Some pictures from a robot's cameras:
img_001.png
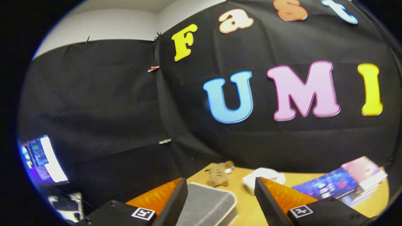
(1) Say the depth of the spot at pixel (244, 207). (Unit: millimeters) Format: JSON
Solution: {"result_mm": 418}
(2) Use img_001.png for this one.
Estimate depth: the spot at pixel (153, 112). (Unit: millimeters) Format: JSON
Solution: {"result_mm": 1176}
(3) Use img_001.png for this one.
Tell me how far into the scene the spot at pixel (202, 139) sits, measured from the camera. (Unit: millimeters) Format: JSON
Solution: {"result_mm": 1048}
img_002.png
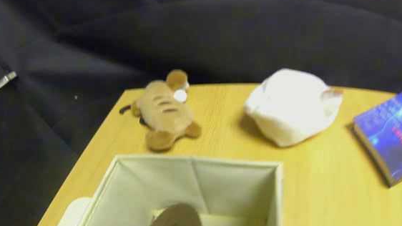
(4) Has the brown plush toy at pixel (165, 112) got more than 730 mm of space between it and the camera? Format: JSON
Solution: {"result": false}
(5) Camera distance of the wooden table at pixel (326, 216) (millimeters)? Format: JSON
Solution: {"result_mm": 300}
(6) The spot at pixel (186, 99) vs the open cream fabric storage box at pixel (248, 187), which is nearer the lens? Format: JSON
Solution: {"result": "open cream fabric storage box at pixel (248, 187)"}
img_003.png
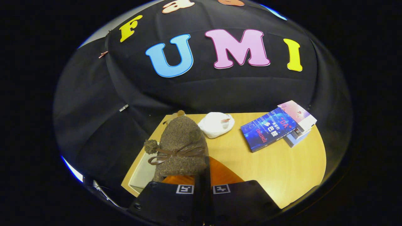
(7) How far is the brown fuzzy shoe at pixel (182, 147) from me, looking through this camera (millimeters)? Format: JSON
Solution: {"result_mm": 134}
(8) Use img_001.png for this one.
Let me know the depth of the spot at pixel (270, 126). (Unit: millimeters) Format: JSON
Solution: {"result_mm": 682}
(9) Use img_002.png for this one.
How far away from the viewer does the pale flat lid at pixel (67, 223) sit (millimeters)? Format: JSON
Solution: {"result_mm": 361}
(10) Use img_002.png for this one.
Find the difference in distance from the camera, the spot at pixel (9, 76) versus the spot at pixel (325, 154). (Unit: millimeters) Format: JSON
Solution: {"result_mm": 239}
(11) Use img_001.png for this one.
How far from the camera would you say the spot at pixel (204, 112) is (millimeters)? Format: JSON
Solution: {"result_mm": 983}
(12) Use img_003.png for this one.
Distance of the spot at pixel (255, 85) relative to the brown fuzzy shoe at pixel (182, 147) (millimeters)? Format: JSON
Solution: {"result_mm": 635}
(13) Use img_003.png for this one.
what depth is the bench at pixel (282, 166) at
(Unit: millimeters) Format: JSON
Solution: {"result_mm": 296}
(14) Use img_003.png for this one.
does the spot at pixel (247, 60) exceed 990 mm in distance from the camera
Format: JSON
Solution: {"result": false}
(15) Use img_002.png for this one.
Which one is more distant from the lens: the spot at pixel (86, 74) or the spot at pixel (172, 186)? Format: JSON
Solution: {"result": "spot at pixel (86, 74)"}
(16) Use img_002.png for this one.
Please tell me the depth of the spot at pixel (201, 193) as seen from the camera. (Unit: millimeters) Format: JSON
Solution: {"result_mm": 291}
